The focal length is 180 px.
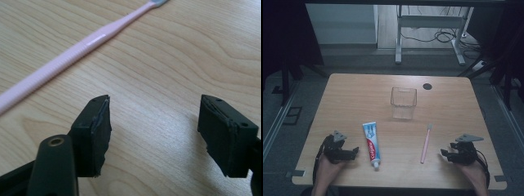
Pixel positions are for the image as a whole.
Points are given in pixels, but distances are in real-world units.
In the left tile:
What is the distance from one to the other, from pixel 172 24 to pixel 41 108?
0.416 feet

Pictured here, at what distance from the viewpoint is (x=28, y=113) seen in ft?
0.438

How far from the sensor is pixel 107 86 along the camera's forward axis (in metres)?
0.134

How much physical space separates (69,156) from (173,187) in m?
0.068

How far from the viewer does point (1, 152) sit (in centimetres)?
12.3

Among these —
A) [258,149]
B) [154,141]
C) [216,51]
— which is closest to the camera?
[258,149]

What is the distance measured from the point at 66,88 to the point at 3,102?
49 millimetres

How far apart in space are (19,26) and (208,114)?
0.190 meters

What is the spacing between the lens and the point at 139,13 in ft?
0.529

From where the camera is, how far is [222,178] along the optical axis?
0.098 m

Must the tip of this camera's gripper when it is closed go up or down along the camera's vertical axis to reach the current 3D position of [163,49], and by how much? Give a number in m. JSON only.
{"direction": "up", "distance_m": 0.048}

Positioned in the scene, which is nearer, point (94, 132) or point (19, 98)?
point (94, 132)

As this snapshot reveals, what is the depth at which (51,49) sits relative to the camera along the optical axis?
158 millimetres

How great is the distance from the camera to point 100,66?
0.470 feet

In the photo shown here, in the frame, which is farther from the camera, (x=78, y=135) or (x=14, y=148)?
(x=14, y=148)

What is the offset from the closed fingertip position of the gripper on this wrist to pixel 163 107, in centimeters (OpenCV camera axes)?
(0.9, -0.2, 0.9)

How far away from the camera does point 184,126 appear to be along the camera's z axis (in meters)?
0.114

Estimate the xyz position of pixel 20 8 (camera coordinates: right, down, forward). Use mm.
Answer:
(-115, -94, 190)

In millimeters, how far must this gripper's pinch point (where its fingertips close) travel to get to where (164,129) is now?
15

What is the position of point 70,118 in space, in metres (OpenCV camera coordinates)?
(-0.042, 0.014, 0.127)

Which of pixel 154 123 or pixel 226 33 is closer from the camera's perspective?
pixel 154 123

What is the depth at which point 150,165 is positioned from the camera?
0.106m

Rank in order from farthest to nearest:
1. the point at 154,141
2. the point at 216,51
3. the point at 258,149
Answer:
1. the point at 216,51
2. the point at 154,141
3. the point at 258,149

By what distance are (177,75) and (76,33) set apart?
99 millimetres

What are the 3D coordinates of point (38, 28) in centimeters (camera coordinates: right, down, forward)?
(-8.8, -6.7, 17.3)

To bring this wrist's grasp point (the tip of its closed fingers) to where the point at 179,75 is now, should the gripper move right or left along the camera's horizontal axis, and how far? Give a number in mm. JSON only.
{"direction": "right", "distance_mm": 22}
